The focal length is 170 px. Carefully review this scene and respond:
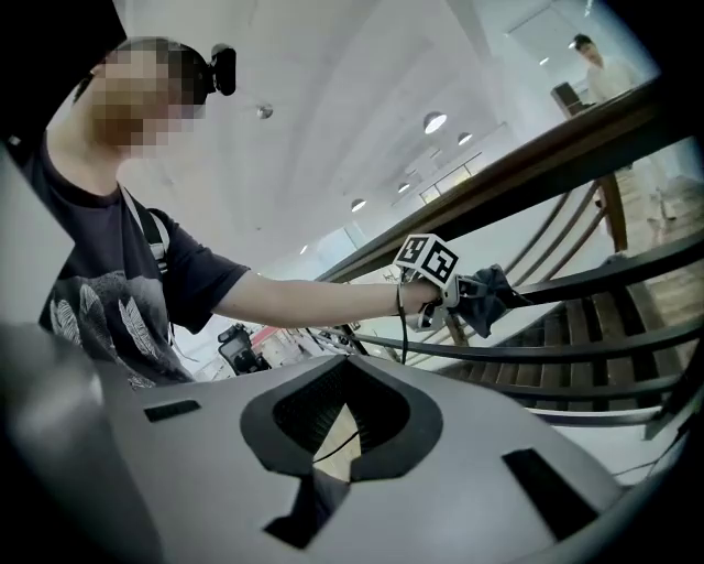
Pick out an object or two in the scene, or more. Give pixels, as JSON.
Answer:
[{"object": "thin black cable", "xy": [336, 447]}]

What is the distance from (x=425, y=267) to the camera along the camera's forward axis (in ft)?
0.803

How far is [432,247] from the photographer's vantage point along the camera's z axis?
24.3 cm

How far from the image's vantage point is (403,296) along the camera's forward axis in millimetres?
294
